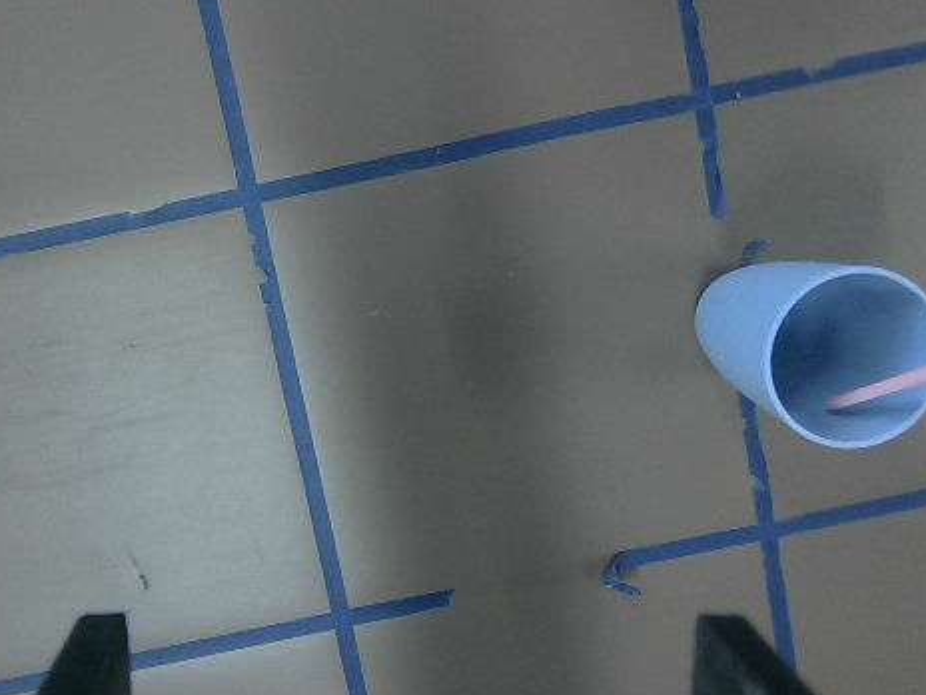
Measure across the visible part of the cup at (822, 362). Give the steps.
Actual span ≈ 7.9 cm
Opposite edges: (822, 262), (822, 446)
Span in the image = 446 − 262 = 184 px
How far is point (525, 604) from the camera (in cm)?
51.4
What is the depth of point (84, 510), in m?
0.504
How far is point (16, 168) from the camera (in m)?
0.480
